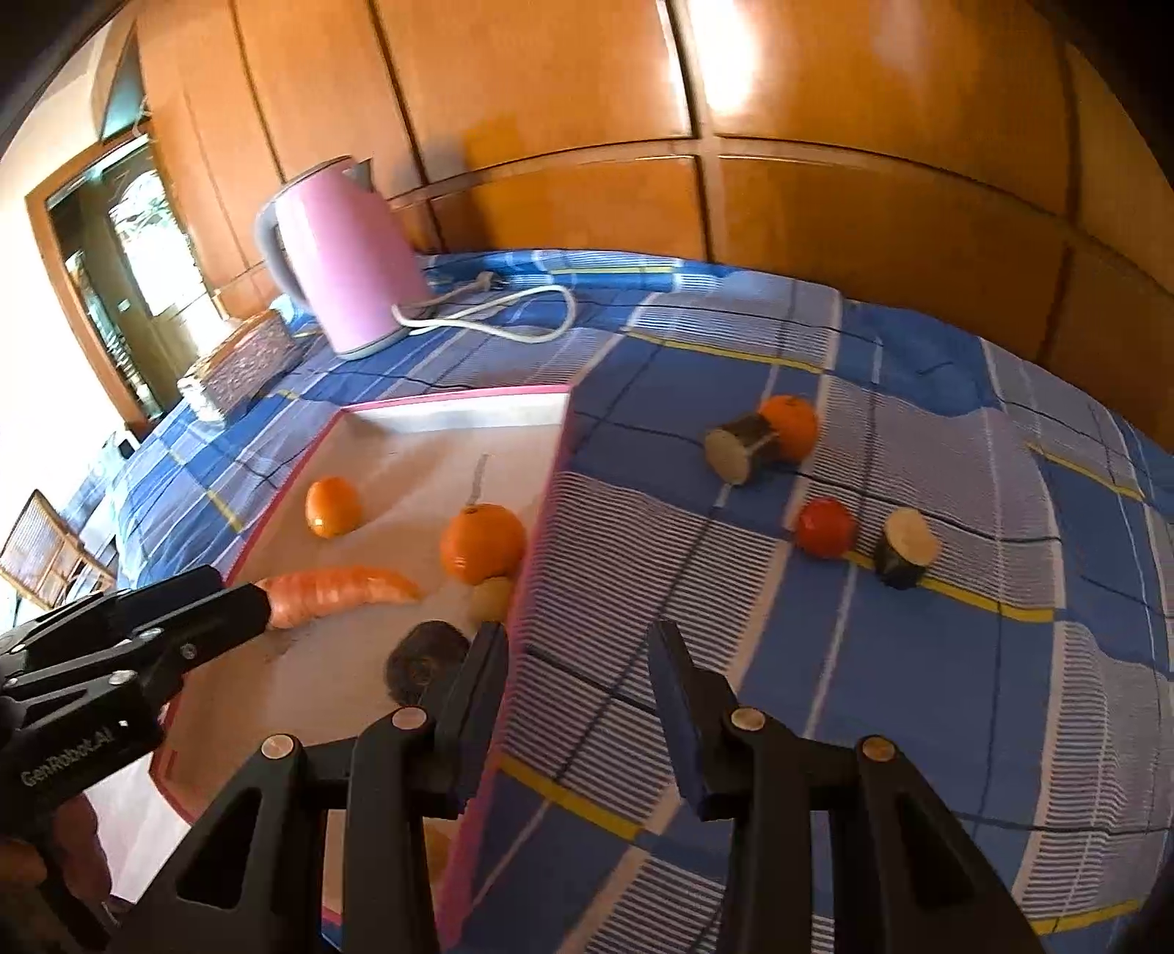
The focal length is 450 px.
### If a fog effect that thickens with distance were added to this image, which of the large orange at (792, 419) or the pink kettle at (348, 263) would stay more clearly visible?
The large orange.

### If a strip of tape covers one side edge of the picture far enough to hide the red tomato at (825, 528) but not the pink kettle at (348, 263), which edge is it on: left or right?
Right.

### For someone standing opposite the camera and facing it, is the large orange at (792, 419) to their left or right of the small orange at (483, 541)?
Left.

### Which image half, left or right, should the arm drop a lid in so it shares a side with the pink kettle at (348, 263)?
Left.

